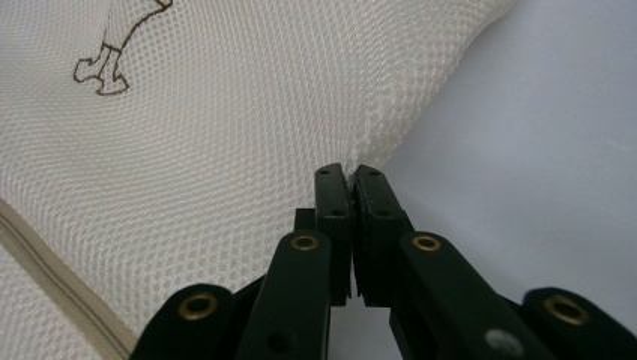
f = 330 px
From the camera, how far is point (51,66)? The camera is 0.201 m from point (51,66).
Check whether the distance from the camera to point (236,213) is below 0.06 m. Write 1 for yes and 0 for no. 0
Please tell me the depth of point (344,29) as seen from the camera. Around 0.145 m.
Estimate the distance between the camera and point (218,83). It's about 0.168 m away.
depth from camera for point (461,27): Close to 0.118 m.
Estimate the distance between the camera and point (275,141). Approximately 0.143 m.
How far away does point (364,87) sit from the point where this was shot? 0.126 m.
